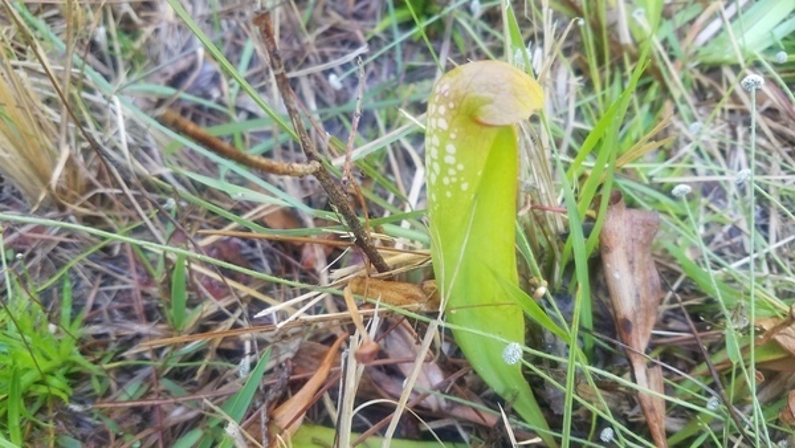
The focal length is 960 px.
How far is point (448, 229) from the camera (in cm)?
36.3
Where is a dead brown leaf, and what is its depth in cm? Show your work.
Location: (297, 402)
Edges: (257, 439), (347, 336)
Span in pixels = √((347 − 257)² + (439 − 336)²) = 137 px
Real span ≈ 6.1 cm
Distance from the camera = focal length × real span / span in pixels = 960 × 6.1 / 137 = 42.7 cm
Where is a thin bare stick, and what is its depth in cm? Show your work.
Location: (310, 147)
Edges: (255, 17), (376, 269)
Span in pixels = √((376 − 255)² + (269 − 17)²) = 280 px
Real span ≈ 10.4 cm
Distance from the camera = focal length × real span / span in pixels = 960 × 10.4 / 280 = 35.7 cm
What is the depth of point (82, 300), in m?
0.47
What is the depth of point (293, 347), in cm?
45.4
